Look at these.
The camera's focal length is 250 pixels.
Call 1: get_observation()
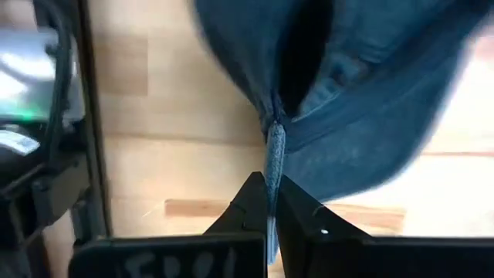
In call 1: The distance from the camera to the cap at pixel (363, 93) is 19.3 cm.
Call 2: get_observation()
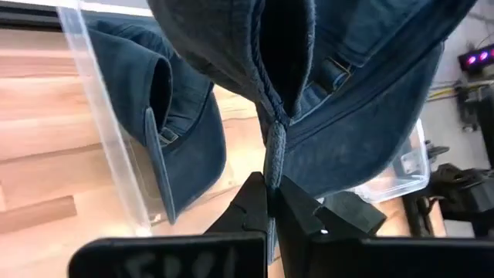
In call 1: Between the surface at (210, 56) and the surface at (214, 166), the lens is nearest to the surface at (210, 56).
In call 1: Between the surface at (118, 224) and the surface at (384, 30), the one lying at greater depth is the surface at (118, 224).
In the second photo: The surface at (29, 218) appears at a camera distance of 25.4 cm.
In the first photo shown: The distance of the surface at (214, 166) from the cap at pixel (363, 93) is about 13.3 cm.
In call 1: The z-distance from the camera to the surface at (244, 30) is 16.7 cm.
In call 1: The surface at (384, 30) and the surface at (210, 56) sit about 12.8 cm from each other.
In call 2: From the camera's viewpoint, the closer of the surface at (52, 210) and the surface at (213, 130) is the surface at (52, 210).
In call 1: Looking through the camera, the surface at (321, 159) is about 20.9 cm away.
